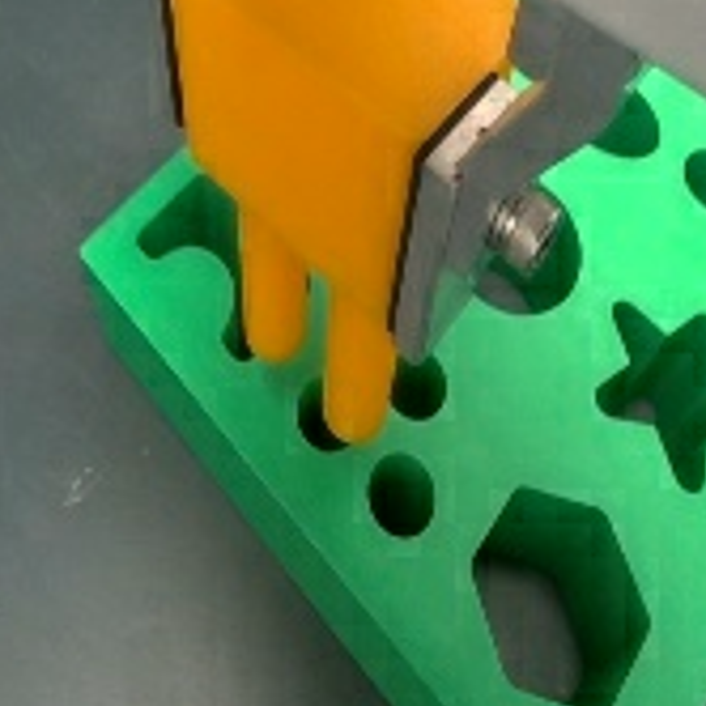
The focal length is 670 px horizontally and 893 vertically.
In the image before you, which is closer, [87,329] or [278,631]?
[278,631]

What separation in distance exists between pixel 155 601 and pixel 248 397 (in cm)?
7.4

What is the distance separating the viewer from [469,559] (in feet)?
0.706

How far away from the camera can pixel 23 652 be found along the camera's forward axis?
0.234m

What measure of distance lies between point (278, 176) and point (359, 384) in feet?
0.187

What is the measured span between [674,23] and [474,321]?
0.182 metres

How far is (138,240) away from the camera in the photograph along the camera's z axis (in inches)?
9.83

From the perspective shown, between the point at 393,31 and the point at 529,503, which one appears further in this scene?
the point at 529,503

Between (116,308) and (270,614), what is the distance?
0.104m

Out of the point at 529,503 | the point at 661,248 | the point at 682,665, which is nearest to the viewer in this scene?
the point at 682,665

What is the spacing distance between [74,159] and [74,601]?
6.68 inches

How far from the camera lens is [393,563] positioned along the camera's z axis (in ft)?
0.695

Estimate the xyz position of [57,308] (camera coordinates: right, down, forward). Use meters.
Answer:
(-0.135, -0.015, 0.290)

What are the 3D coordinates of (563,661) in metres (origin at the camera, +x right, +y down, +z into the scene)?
(0.076, 0.085, 0.256)

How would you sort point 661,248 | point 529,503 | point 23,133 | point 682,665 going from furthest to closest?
point 23,133
point 661,248
point 529,503
point 682,665

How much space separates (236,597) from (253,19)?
17.5 cm

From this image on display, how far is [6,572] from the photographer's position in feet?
0.802

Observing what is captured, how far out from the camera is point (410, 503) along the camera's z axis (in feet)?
0.808

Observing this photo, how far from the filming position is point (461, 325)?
24.7cm

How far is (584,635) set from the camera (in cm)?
25.3

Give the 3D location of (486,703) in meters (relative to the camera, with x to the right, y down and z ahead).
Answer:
(0.038, 0.076, 0.200)

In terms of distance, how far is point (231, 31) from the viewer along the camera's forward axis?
129 mm

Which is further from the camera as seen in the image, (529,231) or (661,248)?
(661,248)
